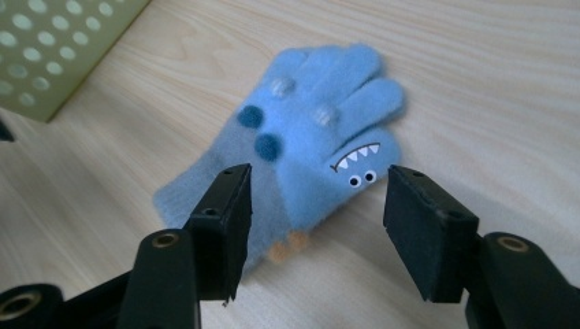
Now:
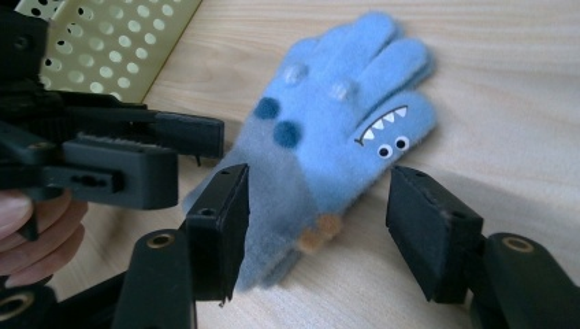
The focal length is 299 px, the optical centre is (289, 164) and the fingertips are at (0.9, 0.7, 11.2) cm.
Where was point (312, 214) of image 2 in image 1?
[285, 229]
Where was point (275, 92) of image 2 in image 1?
[260, 101]
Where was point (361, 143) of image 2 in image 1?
[336, 170]
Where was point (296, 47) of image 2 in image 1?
[284, 55]
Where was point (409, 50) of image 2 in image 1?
[389, 91]
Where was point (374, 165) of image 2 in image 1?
[344, 192]
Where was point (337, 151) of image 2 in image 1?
[313, 173]
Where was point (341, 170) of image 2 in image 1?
[315, 192]
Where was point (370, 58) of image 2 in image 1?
[353, 89]
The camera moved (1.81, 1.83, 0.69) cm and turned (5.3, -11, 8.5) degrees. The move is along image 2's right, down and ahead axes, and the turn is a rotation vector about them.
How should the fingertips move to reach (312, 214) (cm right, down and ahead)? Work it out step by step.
In image 1: (285, 229)
Lens distortion: small
Without the rotation = (285, 229) rotated by (-5.3, 11, -8.5) degrees = (356, 256)
Parallax in x = 356 - 312 = 44 px
Pixels from centre = 356 - 289 = 67 px
Depth = (focal length × move right - pixels from centre × move ahead) / parallax = (299 × 1.81 - 67 × 0.69) / 44 = (541.19 - 46.23) / 44 = 494.96 / 44 = 11.2 cm
Right of the camera = (x - centre x) × depth / focal length = (312 - 289) × 11.2 / 299 = 0.9 cm
Down from the camera = (y - centre y) × depth / focal length = (214 - 164) × 11.2 / 299 = 1.9 cm
From the fingertips = (right, down, depth) - fingertips = (0.9, 1.9, 11.2) - (0.9, 0.7, 11.2) = (0.0, 1.2, 0.0) cm
Between the fingers? maybe
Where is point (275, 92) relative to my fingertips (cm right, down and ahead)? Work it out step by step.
In image 1: (260, 101)
Lens distortion: small
Without the rotation = (260, 101) rotated by (-5.3, 11, -8.5) degrees = (311, 130)
Parallax in y = 130 - 92 = 38 px
Pixels from centre = 130 - 164 = -34 px
Depth = (focal length × move down - pixels from centre × move ahead) / parallax = (299 × 1.83 - (-34) × 0.69) / 38 = (547.17 - (-23.46)) / 38 = 570.63 / 38 = 15.0 cm
Right of the camera = (x - centre x) × depth / focal length = (275 - 289) × 15.0 / 299 = -0.7 cm
Down from the camera = (y - centre y) × depth / focal length = (92 - 164) × 15.0 / 299 = -3.6 cm
From the fingertips = (right, down, depth) - fingertips = (-0.7, -3.6, 15.0) - (0.9, 0.7, 11.2) = (-1.6, -4.3, 3.8) cm
Between the fingers? no
